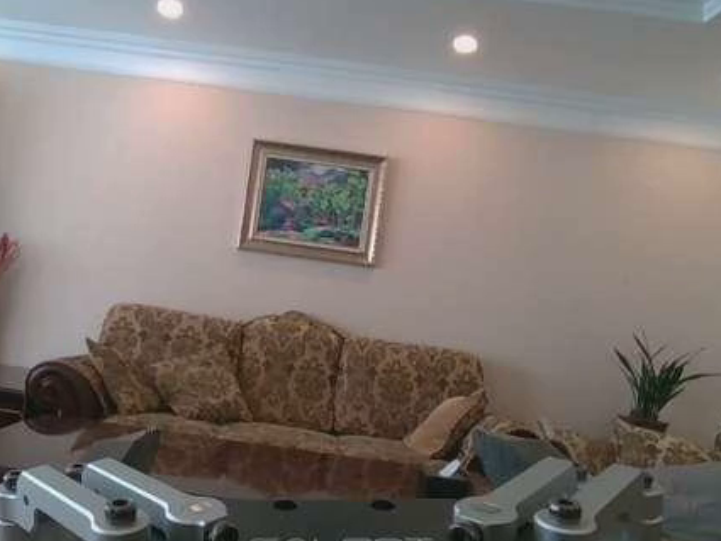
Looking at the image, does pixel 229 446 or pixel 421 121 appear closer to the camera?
pixel 229 446

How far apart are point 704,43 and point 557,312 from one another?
153.0cm

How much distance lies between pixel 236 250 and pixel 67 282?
1.004 meters

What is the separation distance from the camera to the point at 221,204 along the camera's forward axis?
3.812 metres

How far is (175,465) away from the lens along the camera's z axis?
1919 mm

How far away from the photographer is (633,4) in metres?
3.052

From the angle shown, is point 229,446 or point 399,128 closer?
point 229,446

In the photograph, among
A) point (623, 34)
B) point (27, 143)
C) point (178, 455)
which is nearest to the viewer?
point (178, 455)

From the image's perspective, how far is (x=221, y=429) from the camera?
3011 mm

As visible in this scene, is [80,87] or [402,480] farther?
[80,87]

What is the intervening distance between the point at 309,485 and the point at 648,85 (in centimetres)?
304.6

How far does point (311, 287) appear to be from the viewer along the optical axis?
3824mm

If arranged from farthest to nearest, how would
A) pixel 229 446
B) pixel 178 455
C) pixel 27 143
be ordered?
1. pixel 27 143
2. pixel 229 446
3. pixel 178 455

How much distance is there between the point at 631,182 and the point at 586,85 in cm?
62.6

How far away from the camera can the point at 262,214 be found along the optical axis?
382.6 centimetres

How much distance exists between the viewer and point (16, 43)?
12.354 feet

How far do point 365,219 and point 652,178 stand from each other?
66.46 inches

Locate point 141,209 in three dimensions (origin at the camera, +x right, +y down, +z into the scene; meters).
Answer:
(-1.276, -0.356, 3.762)

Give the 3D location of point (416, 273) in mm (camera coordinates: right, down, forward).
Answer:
(311, 22, 3886)

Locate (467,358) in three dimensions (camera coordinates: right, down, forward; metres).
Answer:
(0.557, 0.471, 3.593)

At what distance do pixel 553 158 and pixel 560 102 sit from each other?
0.333 metres

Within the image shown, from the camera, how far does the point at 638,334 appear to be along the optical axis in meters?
3.972

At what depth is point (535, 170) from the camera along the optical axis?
4002mm
